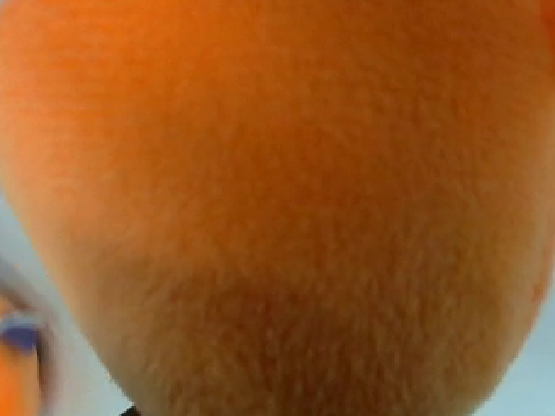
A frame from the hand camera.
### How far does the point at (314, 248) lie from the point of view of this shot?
2.7 in

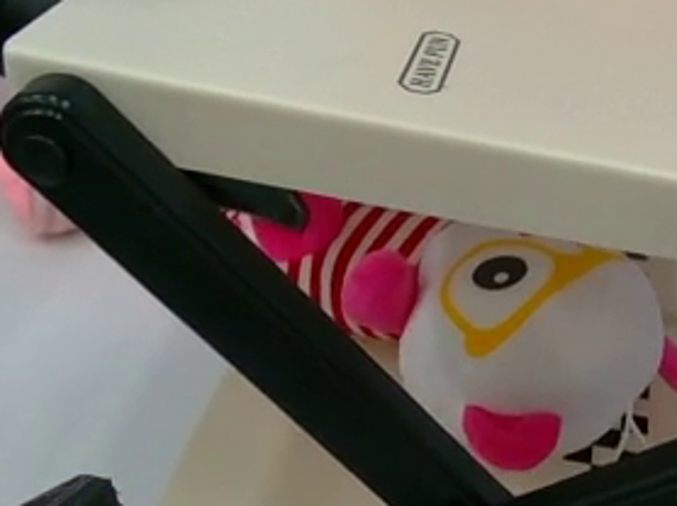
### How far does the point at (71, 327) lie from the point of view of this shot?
31.9 in

